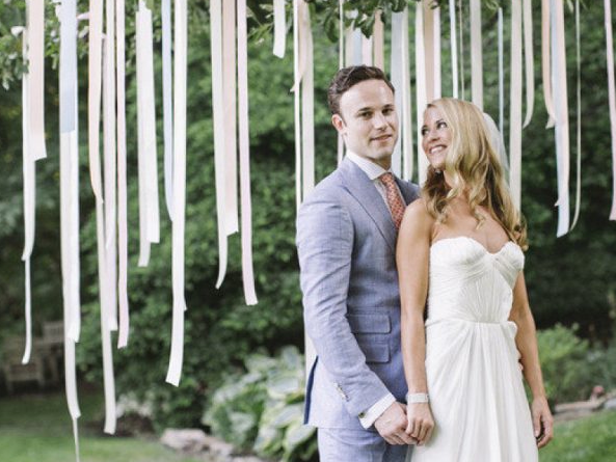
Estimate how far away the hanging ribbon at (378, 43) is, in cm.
295.3
